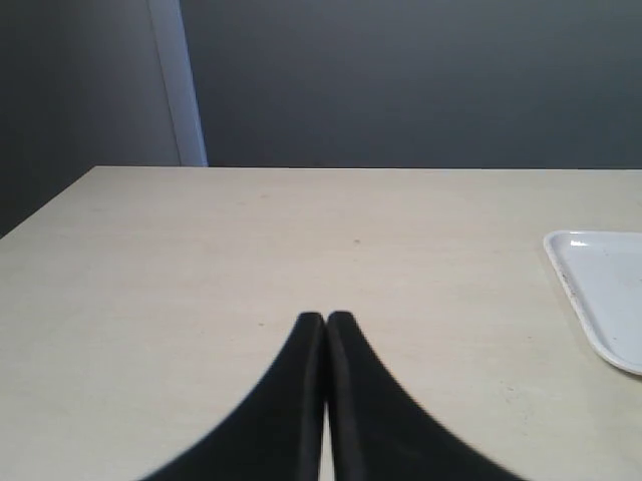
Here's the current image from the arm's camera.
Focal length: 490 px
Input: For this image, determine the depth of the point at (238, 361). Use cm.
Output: about 39.1 centimeters
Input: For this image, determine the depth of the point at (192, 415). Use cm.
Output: about 34.8 centimeters
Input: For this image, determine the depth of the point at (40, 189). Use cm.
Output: about 107.3 centimeters
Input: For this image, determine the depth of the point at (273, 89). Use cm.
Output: about 94.5 centimeters
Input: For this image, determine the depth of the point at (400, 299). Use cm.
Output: about 44.1 centimeters
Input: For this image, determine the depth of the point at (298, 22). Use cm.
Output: about 87.4 centimeters
